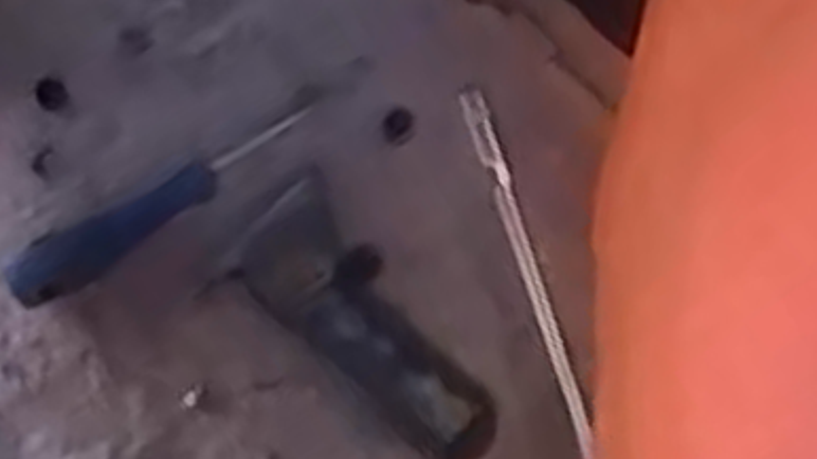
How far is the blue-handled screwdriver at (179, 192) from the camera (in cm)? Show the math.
Edges: (5, 275), (365, 71)
True span parallel to the image plane: about 19.1 cm
Apparent span = sqrt((365 - 5)^2 + (275 - 71)^2) = 414 px
Focal length: about 1560 px
Distance = focal length * true span / apparent span = 1560 * 19.1 / 414 = 72.0 cm
